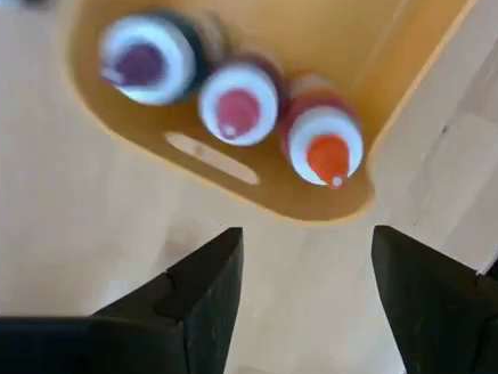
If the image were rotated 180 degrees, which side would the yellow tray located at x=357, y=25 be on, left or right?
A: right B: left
B: left
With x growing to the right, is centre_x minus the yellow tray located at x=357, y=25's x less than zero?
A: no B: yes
B: yes
